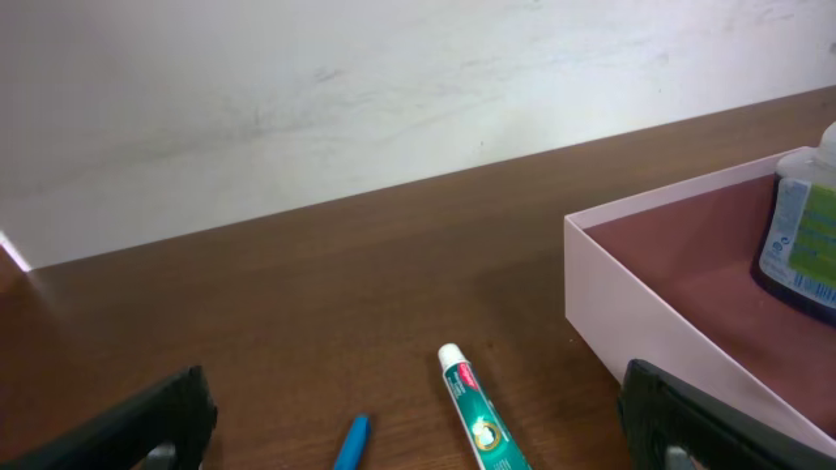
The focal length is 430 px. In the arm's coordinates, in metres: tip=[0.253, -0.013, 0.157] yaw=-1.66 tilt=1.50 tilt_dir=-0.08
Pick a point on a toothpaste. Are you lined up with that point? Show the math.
Toothpaste: at (483, 415)
Where the gripper would land if lowered straight down: below the image
Offset right in the image ≈ 0.011 m
Offset up in the image ≈ 0.099 m
Image right, in the arm's axes = (cos(yaw), sin(yaw)) = (cos(-1.66), sin(-1.66)) = (-0.089, -0.996)
Image up, in the arm's axes = (-sin(yaw), cos(yaw)) = (0.996, -0.089)
Move = offset right × image right + offset up × image up = 0.011 × (-0.089, -0.996) + 0.099 × (0.996, -0.089) = (0.098, -0.020) m
New position = tip + move = (0.253, -0.013) + (0.098, -0.020) = (0.351, -0.033) m
Length of the move = √(0.098² + (-0.020)²) = 0.100 m
Lined up (within 0.02 m)? 0.100 ≥ 0.02, so no
